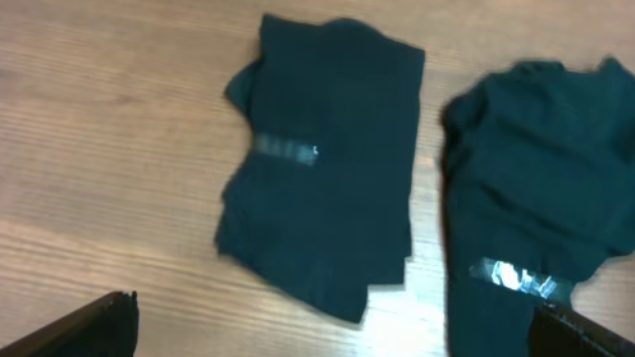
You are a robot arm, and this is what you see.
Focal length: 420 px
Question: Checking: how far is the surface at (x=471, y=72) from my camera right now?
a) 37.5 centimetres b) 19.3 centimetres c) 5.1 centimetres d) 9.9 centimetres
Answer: a) 37.5 centimetres

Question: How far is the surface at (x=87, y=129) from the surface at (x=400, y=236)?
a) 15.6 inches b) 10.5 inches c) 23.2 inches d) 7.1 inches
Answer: b) 10.5 inches

